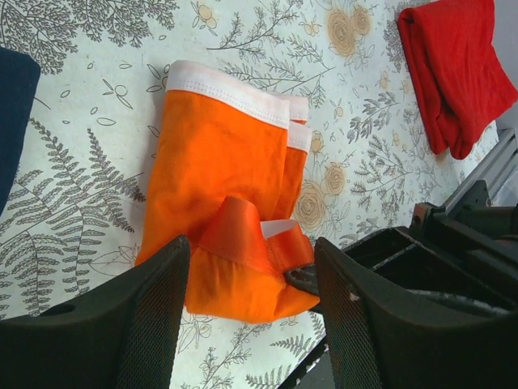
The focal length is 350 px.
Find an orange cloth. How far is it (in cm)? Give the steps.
Position in the image: (234, 146)
Edges: (221, 315), (258, 91)
Apparent span = sqrt((258 - 221)^2 + (315 - 91)^2) = 227 px
Actual span ≈ 13.1 cm
Depth = focal length * actual span / apparent span = 350 * 13.1 / 227 = 20.2 cm
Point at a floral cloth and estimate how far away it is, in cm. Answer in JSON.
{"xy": [315, 49], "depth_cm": 30.6}
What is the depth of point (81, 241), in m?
0.182
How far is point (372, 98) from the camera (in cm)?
36.0
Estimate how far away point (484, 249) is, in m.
0.183
